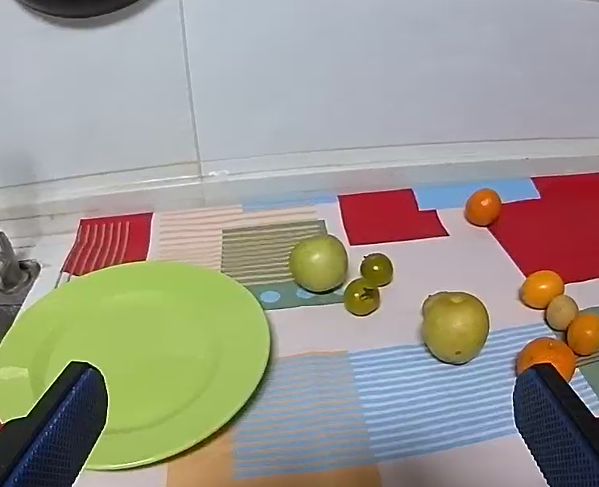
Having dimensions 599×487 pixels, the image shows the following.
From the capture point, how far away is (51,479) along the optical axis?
0.261 feet

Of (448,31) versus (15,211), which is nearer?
(448,31)

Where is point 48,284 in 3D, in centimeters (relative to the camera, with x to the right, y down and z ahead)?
(-25.3, 4.3, 45.4)

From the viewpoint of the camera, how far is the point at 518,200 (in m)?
0.54

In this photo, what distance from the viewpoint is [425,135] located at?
1.820 feet

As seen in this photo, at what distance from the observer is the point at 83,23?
0.44 meters

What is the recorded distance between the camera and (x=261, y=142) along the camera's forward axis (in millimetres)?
538

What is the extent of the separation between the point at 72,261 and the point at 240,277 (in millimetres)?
179

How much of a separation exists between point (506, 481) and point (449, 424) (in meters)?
0.06

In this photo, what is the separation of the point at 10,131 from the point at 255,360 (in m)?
0.40

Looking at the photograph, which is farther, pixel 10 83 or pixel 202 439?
pixel 10 83

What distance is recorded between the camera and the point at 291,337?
1.261 ft

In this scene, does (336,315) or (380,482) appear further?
(336,315)

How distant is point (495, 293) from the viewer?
0.42 metres

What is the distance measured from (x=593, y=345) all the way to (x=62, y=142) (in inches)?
22.13

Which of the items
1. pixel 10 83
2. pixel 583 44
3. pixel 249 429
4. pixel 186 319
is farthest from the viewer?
pixel 583 44

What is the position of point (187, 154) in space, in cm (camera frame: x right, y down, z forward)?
(-12.5, -9.9, 53.6)

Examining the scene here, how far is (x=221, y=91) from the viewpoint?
1.649 ft

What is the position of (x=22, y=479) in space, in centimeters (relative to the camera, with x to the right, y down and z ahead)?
(-4.8, 4.2, 7.0)

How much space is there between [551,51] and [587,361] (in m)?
0.38

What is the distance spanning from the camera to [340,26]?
18.82 inches

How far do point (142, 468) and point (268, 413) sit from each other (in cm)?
9.2

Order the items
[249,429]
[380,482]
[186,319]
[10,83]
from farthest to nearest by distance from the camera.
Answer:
[10,83], [186,319], [249,429], [380,482]
